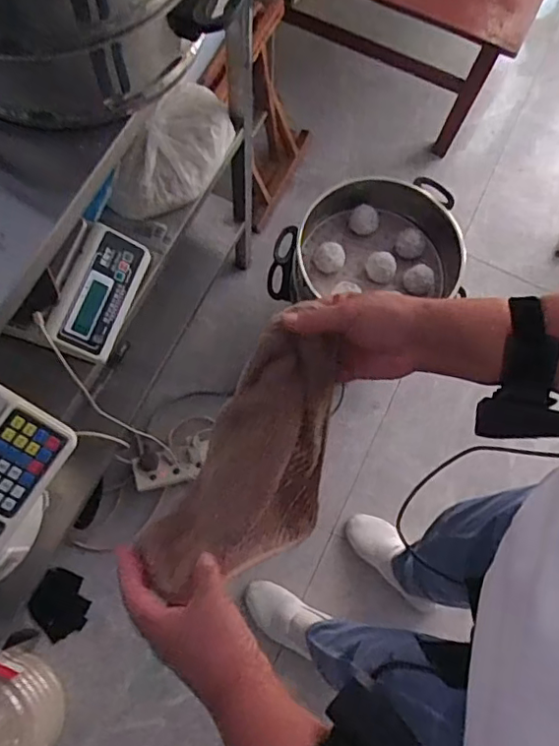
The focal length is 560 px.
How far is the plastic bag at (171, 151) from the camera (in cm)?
88.7
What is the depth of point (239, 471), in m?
0.471
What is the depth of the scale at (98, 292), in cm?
81.6
